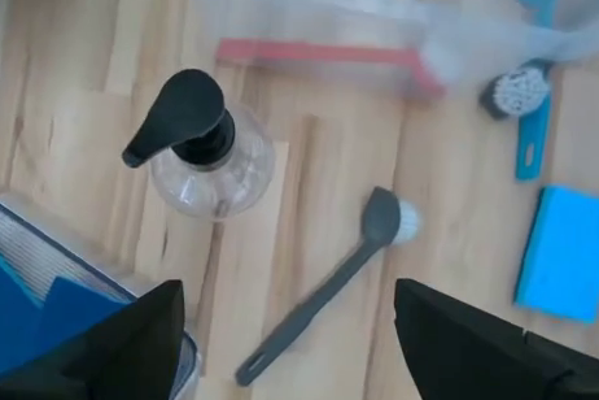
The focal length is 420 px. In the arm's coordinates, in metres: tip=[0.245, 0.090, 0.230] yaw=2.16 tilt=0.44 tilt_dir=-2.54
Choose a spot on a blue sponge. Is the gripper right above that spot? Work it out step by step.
Blue sponge: at (576, 231)
Going straight down, the gripper lands at: (270, 278)
Offset right in the image ≈ 0.256 m
Offset up in the image ≈ 0.037 m
Image right, in the arm's axes = (cos(yaw), sin(yaw)) = (cos(2.16), sin(2.16)) = (-0.556, 0.831)
Image up, in the arm's axes = (-sin(yaw), cos(yaw)) = (-0.831, -0.556)
Move = offset right * image right + offset up * image up = 0.256 * (-0.556, 0.831) + 0.037 * (-0.831, -0.556) = (-0.173, 0.192) m
Target = tip + move = (0.245, 0.090) + (-0.173, 0.192) = (0.072, 0.282) m
Length of the move = sqrt((-0.173)^2 + 0.192^2) = 0.258 m
Lined up (within 0.02 m)? 0.258 >= 0.02, so no
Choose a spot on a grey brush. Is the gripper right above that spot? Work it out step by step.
Grey brush: at (390, 217)
Going straight down, the gripper lands at: (270, 278)
Offset right in the image ≈ 0.094 m
Offset up in the image ≈ 0.048 m
Image right, in the arm's axes = (cos(yaw), sin(yaw)) = (cos(2.16), sin(2.16)) = (-0.556, 0.831)
Image up, in the arm's axes = (-sin(yaw), cos(yaw)) = (-0.831, -0.556)
Move = offset right * image right + offset up * image up = 0.094 * (-0.556, 0.831) + 0.048 * (-0.831, -0.556) = (-0.092, 0.051) m
Target = tip + move = (0.245, 0.090) + (-0.092, 0.051) = (0.153, 0.141) m
Length of the move = sqrt((-0.092)^2 + 0.051^2) = 0.105 m
Lined up (within 0.02 m)? 0.105 >= 0.02, so no
